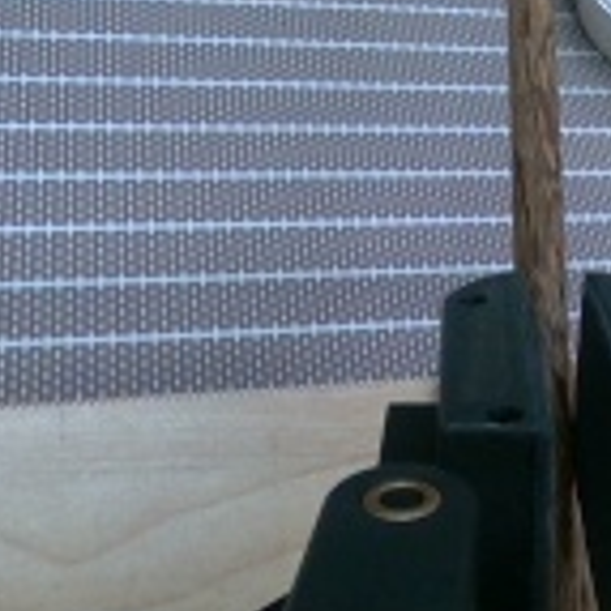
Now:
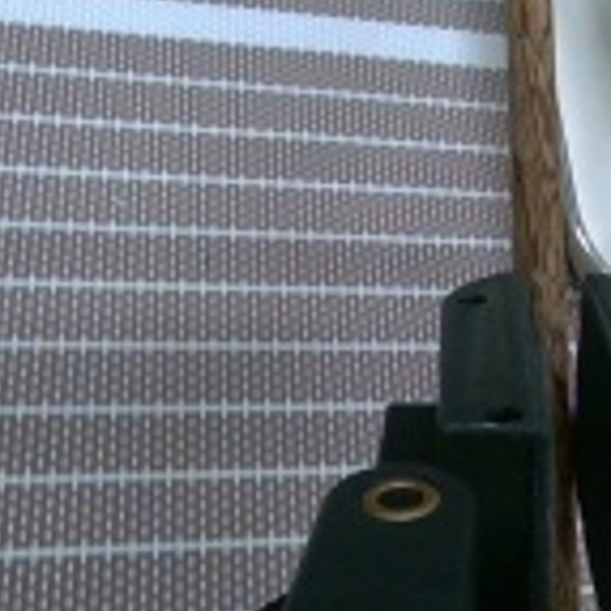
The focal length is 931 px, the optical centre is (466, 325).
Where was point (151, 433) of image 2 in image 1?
[253, 145]
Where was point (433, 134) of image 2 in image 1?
out of view
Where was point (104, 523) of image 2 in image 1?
[223, 207]
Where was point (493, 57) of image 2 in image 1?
out of view
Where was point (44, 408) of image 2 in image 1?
[166, 126]
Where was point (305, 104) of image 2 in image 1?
out of view
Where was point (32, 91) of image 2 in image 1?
out of view
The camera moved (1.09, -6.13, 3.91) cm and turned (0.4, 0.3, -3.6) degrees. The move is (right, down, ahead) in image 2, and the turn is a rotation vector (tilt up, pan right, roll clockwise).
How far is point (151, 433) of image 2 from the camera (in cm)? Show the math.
Same point in image 1: (253, 145)
Lens distortion: small
Corrected for the turn = (253, 145) rotated by (-0.4, -0.3, 3.6) degrees = (260, 138)
Disparity in y = 138 - 433 = -295 px
Pixels from centre = 138 - 325 = -187 px
Depth = (focal length · move down - pixels from centre · move ahead) / disparity = (931 · (-6.13) - (-187) · 3.91) / (-295) = (-5707.03 - (-731.17)) / (-295) = -4975.86 / (-295) = 16.9 cm
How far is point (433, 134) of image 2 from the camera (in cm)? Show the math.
Same point in image 1: out of view, so can't triangulate
Estimated depth ≈ 21.5 cm
